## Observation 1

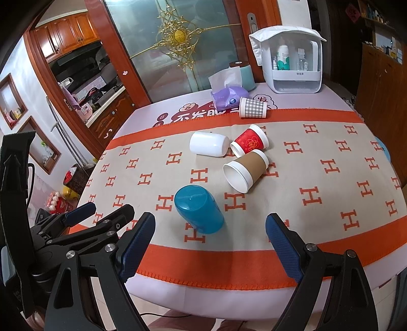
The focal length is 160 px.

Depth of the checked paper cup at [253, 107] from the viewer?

46.2 cm

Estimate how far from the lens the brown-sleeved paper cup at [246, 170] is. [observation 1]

31.1 cm

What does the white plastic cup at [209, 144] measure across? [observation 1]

6.5 cm

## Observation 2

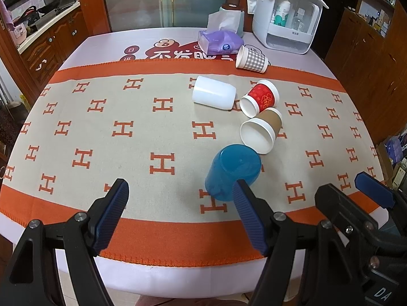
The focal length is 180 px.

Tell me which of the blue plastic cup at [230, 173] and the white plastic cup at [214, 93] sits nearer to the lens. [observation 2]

The blue plastic cup

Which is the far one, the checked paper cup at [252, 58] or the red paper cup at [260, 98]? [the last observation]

The checked paper cup

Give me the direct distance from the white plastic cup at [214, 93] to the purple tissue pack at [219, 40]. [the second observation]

26.5 cm

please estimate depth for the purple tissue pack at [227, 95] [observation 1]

54.8 cm

